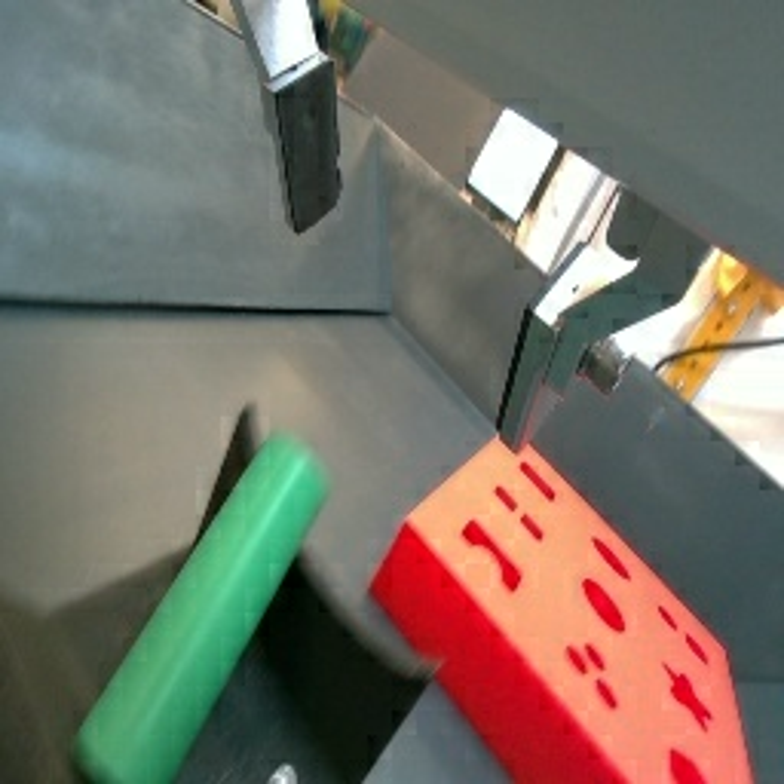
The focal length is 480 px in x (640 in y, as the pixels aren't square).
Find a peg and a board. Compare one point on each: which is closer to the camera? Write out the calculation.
Peg: at (209, 614), depth ≈ 16.3 cm
Board: at (583, 629), depth ≈ 30.3 cm
Compare the depths: 16.3 < 30.3
Answer: peg
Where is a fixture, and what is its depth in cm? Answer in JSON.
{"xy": [344, 699], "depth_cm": 19.9}
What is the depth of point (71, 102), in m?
0.33
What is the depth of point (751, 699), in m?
0.45
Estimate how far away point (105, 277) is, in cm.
33.3
